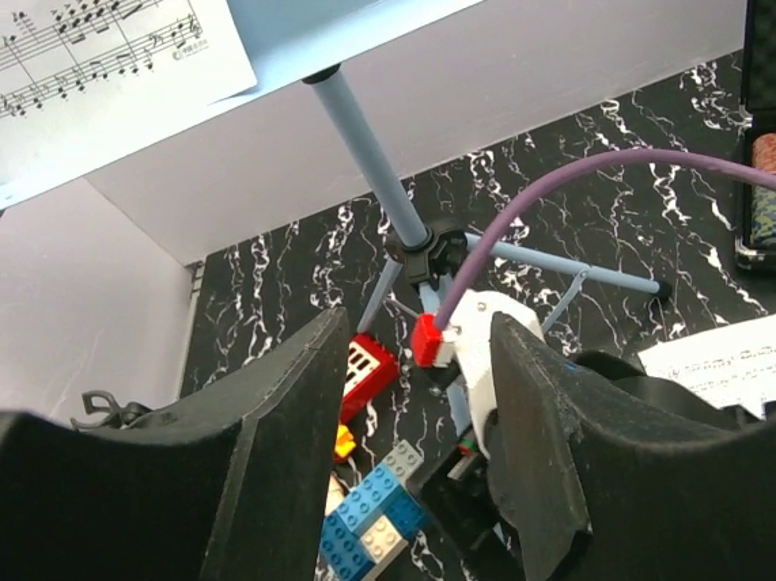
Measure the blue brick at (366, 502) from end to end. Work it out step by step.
True size ~ 6.6 cm
Edge pixels: (345, 525), (394, 474)
Size in the image = sqrt((394 - 345)**2 + (525 - 474)**2) = 71 px
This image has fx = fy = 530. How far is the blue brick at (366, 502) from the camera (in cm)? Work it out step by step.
Depth = focal length * true size / size in the image = 530 * 6.6 / 71 = 49.3 cm
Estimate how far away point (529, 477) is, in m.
0.094
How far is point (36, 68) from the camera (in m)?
0.218
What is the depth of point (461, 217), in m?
0.780
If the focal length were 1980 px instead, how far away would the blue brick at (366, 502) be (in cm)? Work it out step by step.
Depth = focal length * true size / size in the image = 1980 * 6.6 / 71 = 184.1 cm
